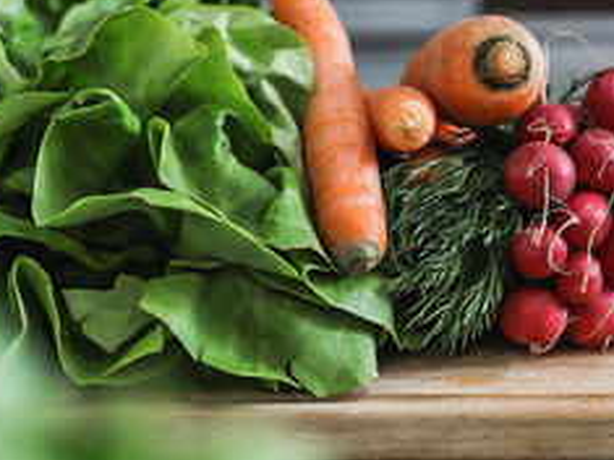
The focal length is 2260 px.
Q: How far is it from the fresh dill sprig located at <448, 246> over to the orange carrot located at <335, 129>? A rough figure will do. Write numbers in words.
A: eight centimetres
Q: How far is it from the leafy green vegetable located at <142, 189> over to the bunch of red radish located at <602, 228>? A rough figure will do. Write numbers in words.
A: twenty centimetres
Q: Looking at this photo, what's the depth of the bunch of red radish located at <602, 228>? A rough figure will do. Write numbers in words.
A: ninety-eight centimetres
